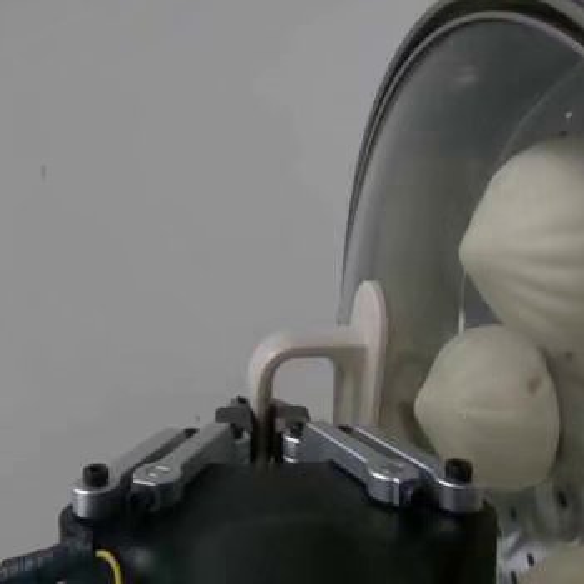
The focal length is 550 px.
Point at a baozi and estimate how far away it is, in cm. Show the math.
Pixel: (568, 248)
Edge pixels: (568, 138), (568, 350)
Size in the image = 350 - 138 = 212 px
Actual size ≈ 7.4 cm
Depth = focal length · actual size / size in the image = 550 · 7.4 / 212 = 19.2 cm
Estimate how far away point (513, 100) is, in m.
0.230
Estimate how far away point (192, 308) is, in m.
0.495
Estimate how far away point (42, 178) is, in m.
0.491
